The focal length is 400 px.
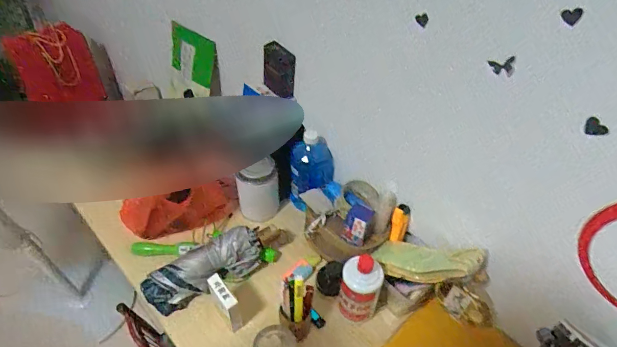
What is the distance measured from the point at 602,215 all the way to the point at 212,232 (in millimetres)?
781

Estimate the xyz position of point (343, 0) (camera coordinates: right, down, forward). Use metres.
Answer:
(0.071, -0.353, 0.823)

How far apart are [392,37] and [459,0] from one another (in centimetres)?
22.3

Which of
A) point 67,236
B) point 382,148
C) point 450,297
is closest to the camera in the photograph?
point 450,297

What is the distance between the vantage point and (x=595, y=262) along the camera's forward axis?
1.986ft

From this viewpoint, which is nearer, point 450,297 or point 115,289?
point 450,297

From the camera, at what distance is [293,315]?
0.771 m

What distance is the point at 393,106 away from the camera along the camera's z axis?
2.886 ft

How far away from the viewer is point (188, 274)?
859mm

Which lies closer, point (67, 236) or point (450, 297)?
point (450, 297)

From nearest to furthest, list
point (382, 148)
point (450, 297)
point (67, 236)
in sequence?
point (450, 297) < point (382, 148) < point (67, 236)

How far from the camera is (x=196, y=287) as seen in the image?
858 millimetres

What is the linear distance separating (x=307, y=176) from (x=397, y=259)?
0.300m

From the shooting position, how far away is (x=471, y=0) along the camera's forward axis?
0.684 meters

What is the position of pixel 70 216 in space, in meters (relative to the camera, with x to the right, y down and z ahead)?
(-0.681, 0.122, 1.154)

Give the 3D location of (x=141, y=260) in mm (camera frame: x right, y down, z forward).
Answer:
(-395, 206, 957)

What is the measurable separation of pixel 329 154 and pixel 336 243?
20.6 cm

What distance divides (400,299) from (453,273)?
0.509 feet

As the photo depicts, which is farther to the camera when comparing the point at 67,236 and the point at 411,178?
the point at 67,236

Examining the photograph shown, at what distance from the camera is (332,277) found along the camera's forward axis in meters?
0.924

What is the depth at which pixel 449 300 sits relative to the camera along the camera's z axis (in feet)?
2.714

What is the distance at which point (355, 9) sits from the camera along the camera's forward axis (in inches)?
31.96

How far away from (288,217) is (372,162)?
0.876ft
